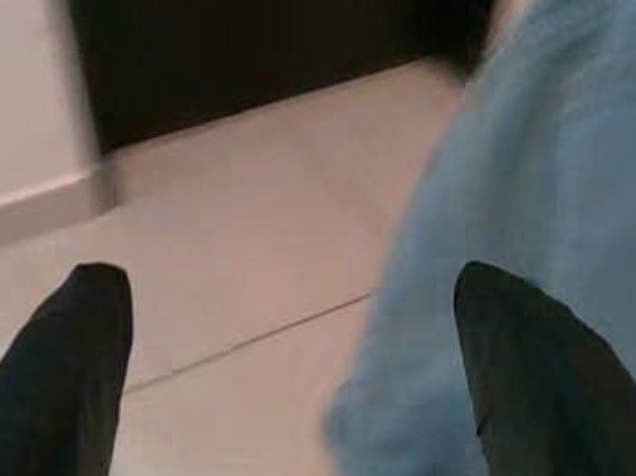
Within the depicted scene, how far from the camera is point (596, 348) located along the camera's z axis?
86mm

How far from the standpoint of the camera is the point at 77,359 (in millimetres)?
76

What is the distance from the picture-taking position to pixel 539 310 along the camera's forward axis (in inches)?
3.64

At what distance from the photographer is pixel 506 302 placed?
96 millimetres
